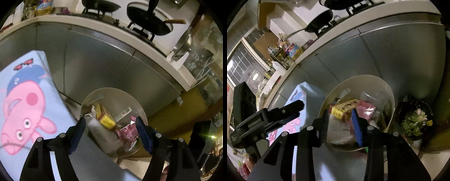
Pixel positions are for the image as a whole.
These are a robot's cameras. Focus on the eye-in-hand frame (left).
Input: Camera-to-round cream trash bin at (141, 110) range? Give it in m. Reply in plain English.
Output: Looks like 0.287 m.
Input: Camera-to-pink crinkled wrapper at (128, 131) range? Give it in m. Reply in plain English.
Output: Looks like 0.212 m.
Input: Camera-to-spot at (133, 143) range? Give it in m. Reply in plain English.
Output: Looks like 0.200 m.
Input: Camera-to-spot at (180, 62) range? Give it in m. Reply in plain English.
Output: Looks like 0.380 m.
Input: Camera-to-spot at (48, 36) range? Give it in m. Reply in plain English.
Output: Looks like 0.364 m.
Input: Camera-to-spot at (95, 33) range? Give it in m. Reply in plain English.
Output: Looks like 0.321 m.
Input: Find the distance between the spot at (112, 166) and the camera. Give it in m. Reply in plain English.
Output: 0.117 m, roughly.
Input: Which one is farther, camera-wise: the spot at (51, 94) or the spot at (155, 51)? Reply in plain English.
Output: The farther one is the spot at (155, 51).
